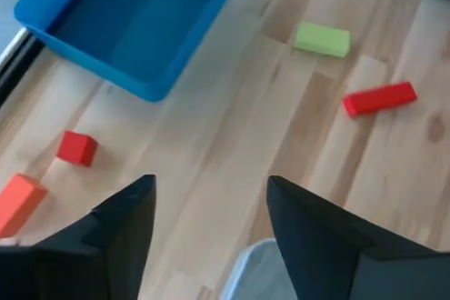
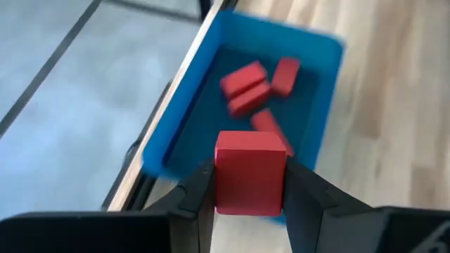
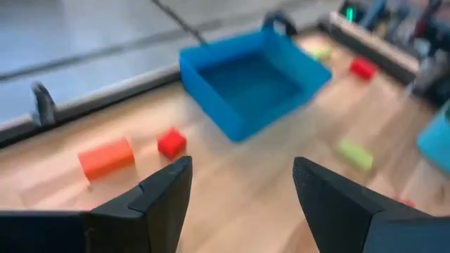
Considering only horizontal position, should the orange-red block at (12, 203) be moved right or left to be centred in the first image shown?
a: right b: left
a
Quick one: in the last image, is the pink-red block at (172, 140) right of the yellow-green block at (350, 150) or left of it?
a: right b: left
b
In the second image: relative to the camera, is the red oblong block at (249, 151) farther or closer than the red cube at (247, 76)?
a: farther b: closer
b
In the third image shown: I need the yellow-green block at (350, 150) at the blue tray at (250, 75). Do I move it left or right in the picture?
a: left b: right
a
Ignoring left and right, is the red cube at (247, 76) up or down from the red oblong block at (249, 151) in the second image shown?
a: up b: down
a
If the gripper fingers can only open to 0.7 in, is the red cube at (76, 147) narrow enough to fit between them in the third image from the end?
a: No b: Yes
a
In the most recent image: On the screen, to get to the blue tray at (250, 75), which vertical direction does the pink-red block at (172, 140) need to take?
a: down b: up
b
